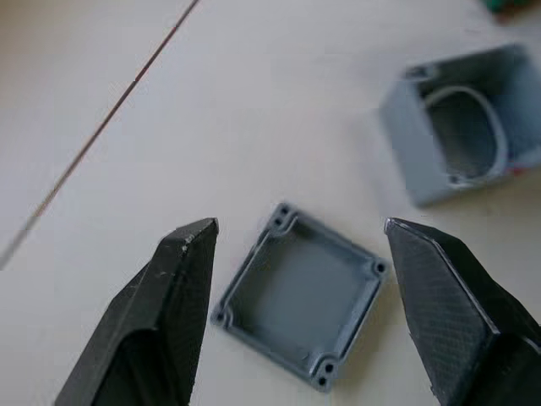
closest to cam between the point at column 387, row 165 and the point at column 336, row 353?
The point at column 336, row 353 is closer.

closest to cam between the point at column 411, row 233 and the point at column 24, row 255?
The point at column 411, row 233 is closer.

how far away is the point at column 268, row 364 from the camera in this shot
I'd estimate 6.9in.

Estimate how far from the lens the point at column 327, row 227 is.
The camera is 7.5in from the point at column 327, row 227.

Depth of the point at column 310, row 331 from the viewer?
It's 7.0in away.

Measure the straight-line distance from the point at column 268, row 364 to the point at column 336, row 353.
They're about 1.4in apart.

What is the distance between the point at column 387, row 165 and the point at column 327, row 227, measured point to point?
Close to 2.2in.

